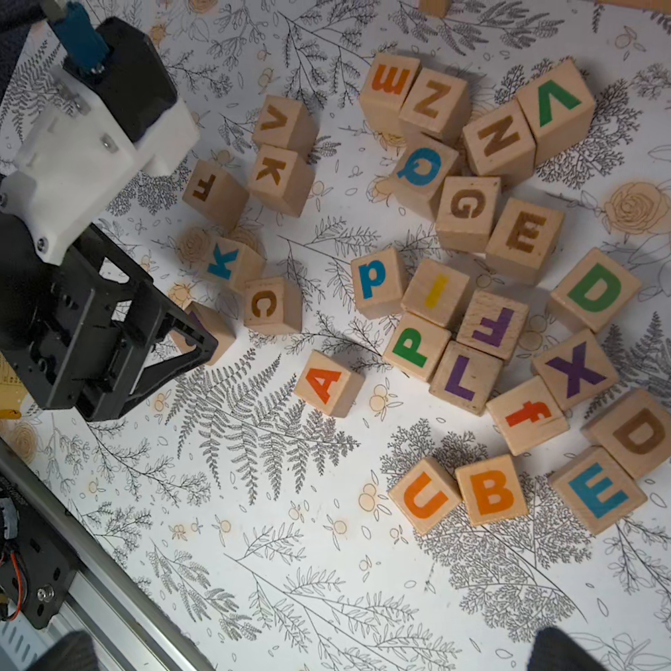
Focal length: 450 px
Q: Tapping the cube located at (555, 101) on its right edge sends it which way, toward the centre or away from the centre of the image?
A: Toward the centre.
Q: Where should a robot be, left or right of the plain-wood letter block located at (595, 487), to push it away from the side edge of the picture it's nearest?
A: Right.
